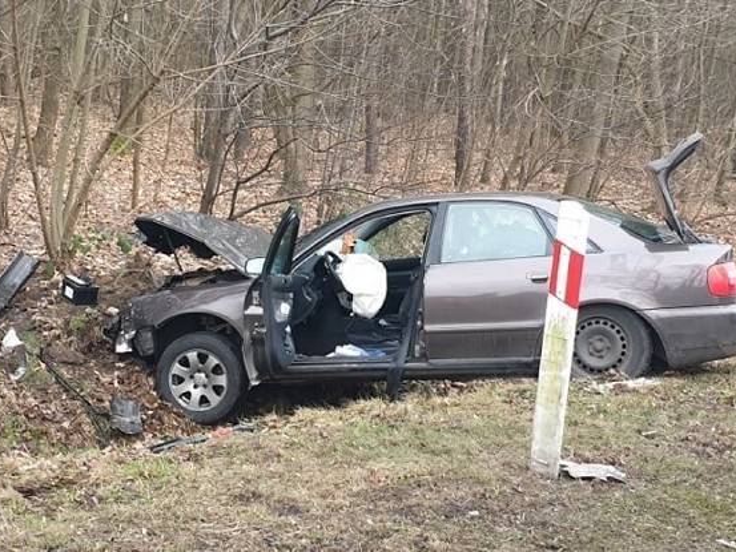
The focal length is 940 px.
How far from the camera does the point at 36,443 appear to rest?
675cm

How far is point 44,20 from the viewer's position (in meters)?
11.1

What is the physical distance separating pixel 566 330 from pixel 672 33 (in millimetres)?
13136

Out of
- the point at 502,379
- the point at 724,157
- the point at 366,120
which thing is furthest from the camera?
the point at 724,157

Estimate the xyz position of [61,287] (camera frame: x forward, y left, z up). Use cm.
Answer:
(878, 284, -11)

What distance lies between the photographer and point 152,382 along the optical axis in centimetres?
765

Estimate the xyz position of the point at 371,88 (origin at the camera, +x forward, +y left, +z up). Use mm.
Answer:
(13602, -58, 2704)

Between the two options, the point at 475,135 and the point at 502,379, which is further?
the point at 475,135

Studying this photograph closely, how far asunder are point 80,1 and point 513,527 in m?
7.54

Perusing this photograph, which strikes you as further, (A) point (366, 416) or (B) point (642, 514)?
(A) point (366, 416)

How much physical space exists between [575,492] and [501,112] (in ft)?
39.0

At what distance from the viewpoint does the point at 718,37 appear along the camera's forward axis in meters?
17.4

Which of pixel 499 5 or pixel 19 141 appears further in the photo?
pixel 499 5

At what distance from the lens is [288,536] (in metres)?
3.73

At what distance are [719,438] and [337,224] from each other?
128 inches

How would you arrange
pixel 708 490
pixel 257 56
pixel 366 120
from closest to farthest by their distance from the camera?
1. pixel 708 490
2. pixel 257 56
3. pixel 366 120

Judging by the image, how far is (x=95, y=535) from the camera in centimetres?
372

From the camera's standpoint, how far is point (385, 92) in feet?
45.5

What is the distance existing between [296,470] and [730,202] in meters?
18.7

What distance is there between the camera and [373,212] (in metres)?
7.05

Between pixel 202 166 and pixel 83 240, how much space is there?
234 centimetres

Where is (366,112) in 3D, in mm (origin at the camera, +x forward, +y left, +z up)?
(13892, 19, 2409)

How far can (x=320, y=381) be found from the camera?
22.7ft
